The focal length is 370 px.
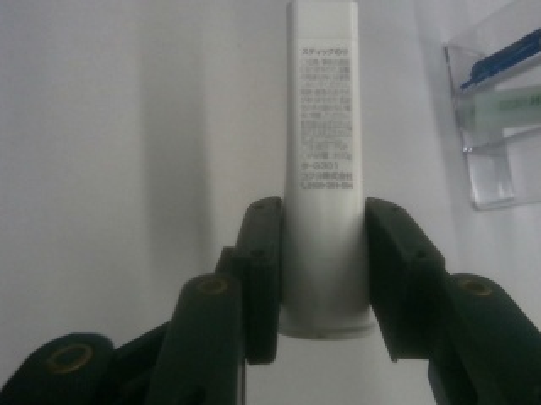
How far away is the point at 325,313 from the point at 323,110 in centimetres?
4.3

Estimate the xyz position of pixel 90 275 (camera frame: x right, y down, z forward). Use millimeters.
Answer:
(-65, 27, 136)

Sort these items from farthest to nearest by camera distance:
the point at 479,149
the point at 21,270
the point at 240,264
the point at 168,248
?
1. the point at 479,149
2. the point at 168,248
3. the point at 21,270
4. the point at 240,264

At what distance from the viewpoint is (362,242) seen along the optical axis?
0.256 ft

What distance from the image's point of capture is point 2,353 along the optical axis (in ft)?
0.397

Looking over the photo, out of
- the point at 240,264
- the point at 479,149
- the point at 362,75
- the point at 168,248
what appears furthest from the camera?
the point at 479,149

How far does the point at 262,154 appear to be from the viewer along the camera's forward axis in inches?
6.96

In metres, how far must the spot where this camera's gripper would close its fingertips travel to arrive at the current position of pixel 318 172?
0.035

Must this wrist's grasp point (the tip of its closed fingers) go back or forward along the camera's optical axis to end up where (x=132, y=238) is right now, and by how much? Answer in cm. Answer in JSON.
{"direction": "forward", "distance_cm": 3.2}

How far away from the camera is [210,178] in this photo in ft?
0.535

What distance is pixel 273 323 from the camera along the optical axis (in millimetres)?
66

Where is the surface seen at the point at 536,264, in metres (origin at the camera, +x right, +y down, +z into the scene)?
(0.207, 0.048, 0.273)

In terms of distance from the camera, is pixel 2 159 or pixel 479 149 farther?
pixel 479 149

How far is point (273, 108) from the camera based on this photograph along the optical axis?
18.4cm

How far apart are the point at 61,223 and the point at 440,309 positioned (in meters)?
0.127

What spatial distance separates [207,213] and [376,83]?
0.446 ft

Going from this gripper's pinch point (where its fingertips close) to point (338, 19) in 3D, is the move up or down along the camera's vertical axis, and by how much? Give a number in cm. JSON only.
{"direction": "up", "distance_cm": 4.9}

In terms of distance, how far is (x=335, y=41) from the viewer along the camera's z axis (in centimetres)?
8.3

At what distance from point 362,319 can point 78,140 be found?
0.401 feet

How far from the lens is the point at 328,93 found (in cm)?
8.1

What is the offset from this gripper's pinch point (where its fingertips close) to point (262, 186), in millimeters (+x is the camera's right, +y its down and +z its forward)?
(-18, -14, 62)

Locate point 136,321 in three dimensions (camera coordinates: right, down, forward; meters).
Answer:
(-0.050, 0.045, 0.140)

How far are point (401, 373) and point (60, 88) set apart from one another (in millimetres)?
208

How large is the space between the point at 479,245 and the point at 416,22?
0.530ft

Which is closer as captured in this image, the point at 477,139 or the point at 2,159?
the point at 2,159

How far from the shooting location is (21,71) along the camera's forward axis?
137 millimetres

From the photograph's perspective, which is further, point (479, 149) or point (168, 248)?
point (479, 149)
